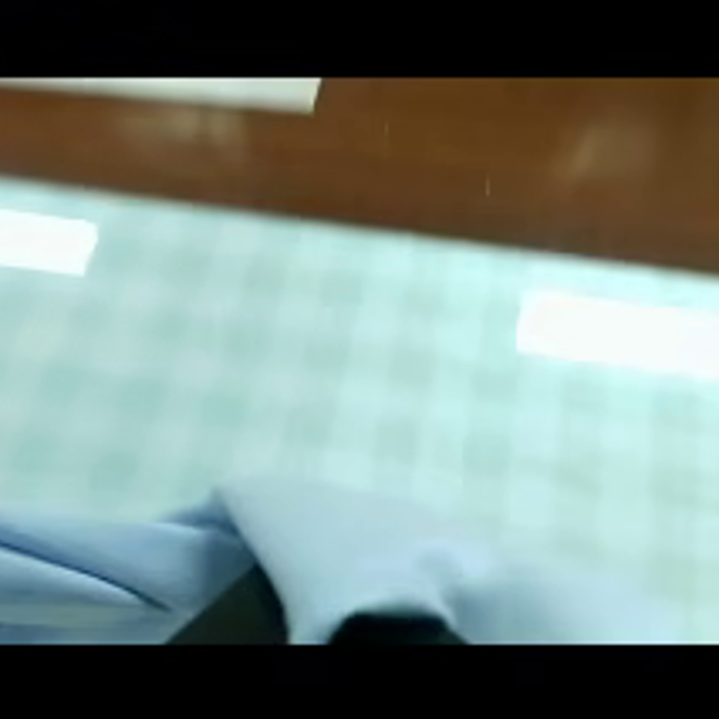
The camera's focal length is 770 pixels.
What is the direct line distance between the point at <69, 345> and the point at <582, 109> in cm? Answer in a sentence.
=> The estimated distance from the point at <582, 109> to the point at <69, 345> is 61.5 cm.
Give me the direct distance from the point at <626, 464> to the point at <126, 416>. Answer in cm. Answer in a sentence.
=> Measured point to point, the point at <626, 464> and the point at <126, 416> are 43.8 cm apart.
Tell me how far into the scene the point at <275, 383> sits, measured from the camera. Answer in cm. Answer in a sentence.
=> The range from the camera to the point at <275, 383> is 70.7 cm.
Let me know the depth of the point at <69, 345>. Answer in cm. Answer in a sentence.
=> The depth of the point at <69, 345> is 72.1 cm.
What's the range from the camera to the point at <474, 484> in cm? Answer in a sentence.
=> The camera is separated from the point at <474, 484> by 65.8 cm.
